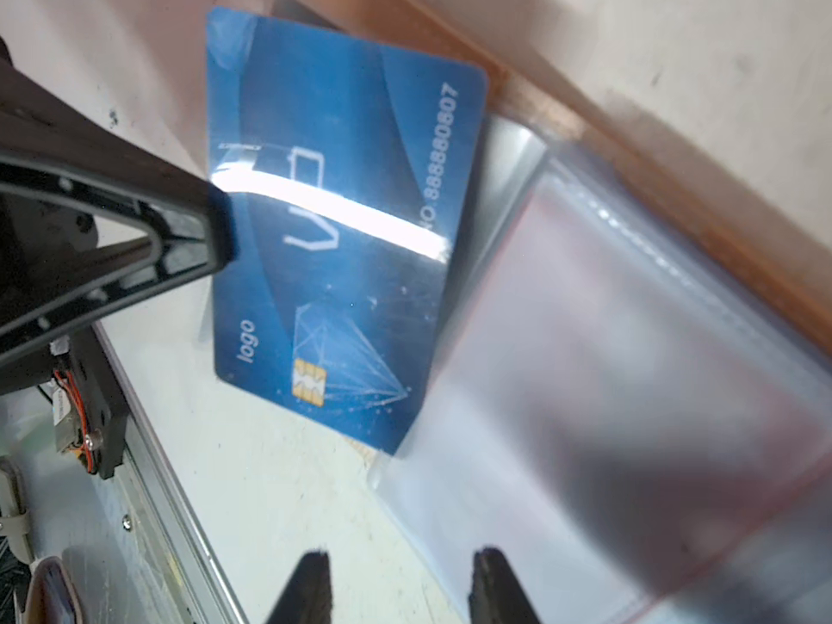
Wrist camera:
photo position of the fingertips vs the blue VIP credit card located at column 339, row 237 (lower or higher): lower
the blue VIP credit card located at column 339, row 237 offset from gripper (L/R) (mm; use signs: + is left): 11
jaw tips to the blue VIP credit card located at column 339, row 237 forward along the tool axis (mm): 45
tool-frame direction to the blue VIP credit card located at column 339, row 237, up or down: up
